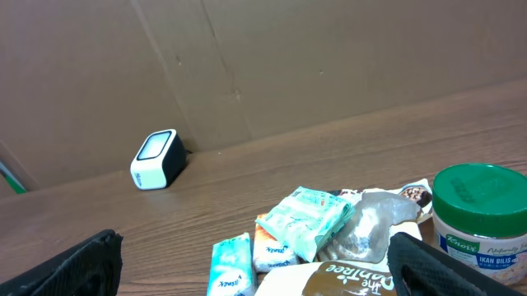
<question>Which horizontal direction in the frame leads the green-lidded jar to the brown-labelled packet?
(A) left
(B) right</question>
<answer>(A)</answer>
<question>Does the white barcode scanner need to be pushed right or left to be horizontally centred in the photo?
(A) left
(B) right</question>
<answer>(B)</answer>
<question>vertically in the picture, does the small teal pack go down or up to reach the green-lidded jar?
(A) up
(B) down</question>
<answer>(A)</answer>
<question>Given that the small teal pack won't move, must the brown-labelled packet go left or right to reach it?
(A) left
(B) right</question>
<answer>(A)</answer>
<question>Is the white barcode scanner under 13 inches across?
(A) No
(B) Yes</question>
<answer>(B)</answer>
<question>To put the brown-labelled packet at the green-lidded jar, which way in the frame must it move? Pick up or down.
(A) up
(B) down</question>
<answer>(A)</answer>
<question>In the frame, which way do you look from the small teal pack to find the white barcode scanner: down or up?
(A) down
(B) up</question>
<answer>(B)</answer>
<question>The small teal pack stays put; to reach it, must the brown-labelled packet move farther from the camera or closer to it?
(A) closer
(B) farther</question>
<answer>(B)</answer>
